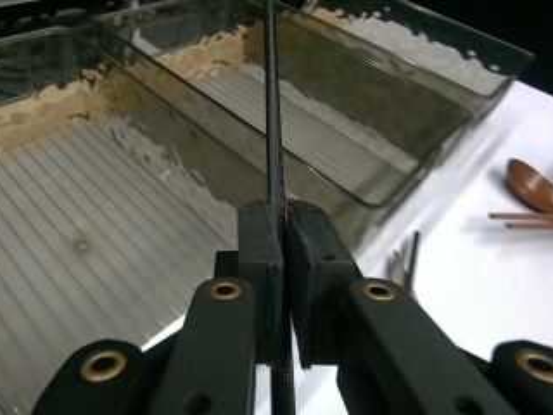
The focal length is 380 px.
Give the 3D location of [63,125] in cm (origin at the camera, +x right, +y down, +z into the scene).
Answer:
(-17.8, -6.9, 29.9)

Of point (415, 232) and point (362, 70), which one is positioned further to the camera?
point (362, 70)

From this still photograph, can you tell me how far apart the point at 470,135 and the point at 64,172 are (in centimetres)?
39.6

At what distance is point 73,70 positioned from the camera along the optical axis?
0.28m

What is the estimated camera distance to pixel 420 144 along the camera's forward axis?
1.127 feet

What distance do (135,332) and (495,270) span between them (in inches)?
10.21

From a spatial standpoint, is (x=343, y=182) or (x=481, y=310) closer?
(x=481, y=310)

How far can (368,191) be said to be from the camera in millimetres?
324

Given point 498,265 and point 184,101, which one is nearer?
point 184,101

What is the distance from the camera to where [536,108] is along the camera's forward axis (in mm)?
489

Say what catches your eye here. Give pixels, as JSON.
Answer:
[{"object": "thin black chopstick", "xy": [273, 121]}]

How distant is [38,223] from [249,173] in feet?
0.49

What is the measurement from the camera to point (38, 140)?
28.3cm

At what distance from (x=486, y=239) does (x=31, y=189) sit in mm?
349

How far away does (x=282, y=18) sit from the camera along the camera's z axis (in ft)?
1.21

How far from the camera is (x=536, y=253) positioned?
1.037 ft

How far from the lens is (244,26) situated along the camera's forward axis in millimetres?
398

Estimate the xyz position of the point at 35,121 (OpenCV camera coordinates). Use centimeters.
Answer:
(-19.3, -6.9, 28.4)
